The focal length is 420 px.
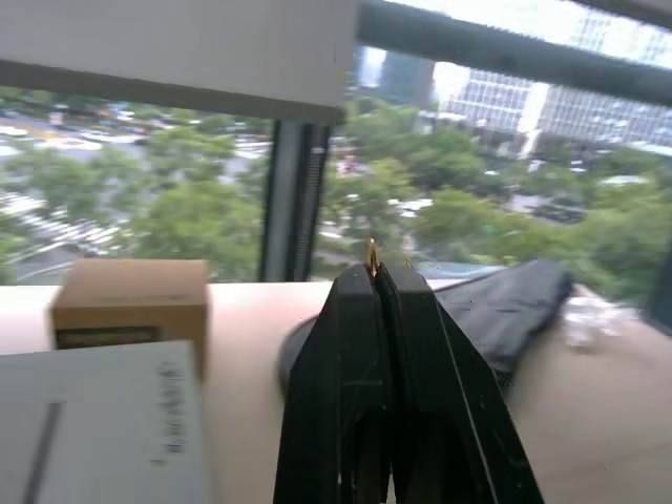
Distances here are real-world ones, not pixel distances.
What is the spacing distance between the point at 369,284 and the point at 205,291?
37.5 centimetres

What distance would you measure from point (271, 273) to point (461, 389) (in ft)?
3.19

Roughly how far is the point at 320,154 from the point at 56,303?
1.850 ft

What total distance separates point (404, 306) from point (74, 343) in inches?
15.71

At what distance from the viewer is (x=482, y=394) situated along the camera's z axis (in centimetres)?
6.1

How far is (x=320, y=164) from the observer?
832 millimetres

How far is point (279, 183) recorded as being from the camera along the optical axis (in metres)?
0.85

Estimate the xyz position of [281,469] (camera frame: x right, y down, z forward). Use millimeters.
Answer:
(-7, 30, 56)

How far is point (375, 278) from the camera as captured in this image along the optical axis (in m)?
0.09

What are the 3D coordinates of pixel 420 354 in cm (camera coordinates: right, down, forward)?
(1.3, 1.6, 6.5)

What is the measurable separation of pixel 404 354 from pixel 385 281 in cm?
2.2

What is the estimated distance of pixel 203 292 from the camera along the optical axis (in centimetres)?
42.8

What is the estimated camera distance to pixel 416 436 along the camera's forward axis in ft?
0.19

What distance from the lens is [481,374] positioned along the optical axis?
64 mm

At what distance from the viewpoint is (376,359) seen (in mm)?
66

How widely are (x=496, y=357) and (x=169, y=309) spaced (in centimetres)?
37.1

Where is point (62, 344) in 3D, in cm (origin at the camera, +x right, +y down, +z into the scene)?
(-24.8, 8.6, 37.0)

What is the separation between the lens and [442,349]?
6.7 centimetres
